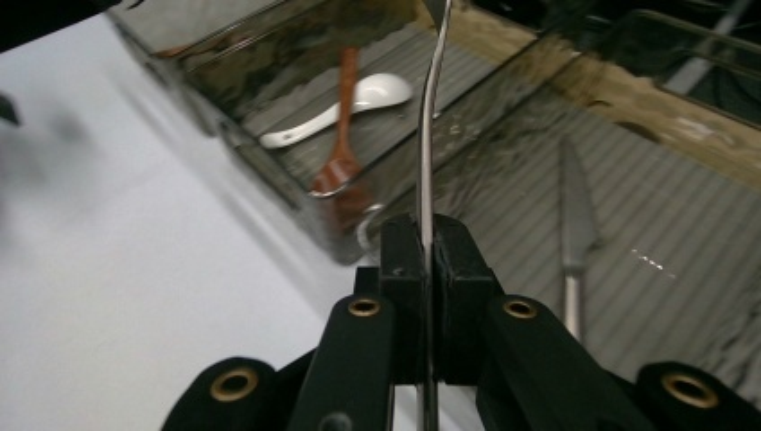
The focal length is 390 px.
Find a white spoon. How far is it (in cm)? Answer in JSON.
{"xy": [384, 90], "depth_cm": 32.7}
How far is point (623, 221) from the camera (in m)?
0.256
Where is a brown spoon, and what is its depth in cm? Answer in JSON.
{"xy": [347, 203], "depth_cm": 20.6}
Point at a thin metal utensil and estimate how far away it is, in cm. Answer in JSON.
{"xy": [580, 236], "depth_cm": 25.0}
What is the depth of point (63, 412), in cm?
21.7
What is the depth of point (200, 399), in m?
0.054
